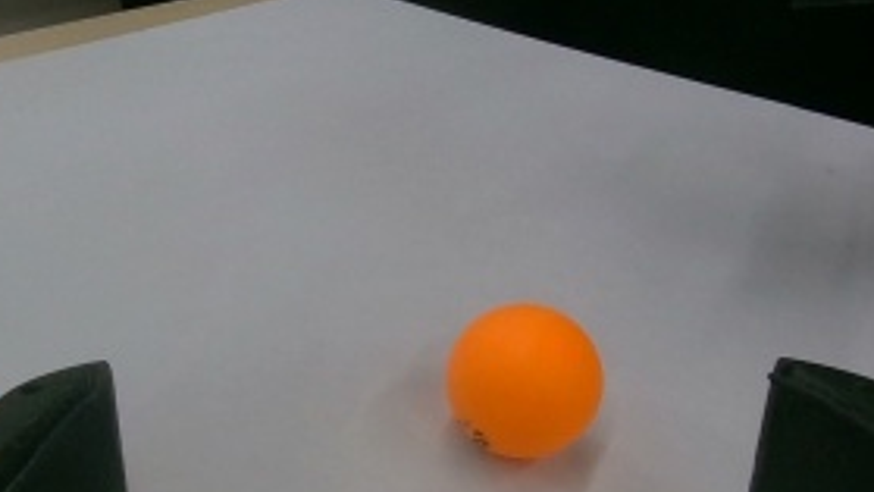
the small smooth orange plastic ball seen at [524, 365]_width: 4 centimeters
the small smooth orange plastic ball seen at [524, 365] camera distance: 16 centimeters
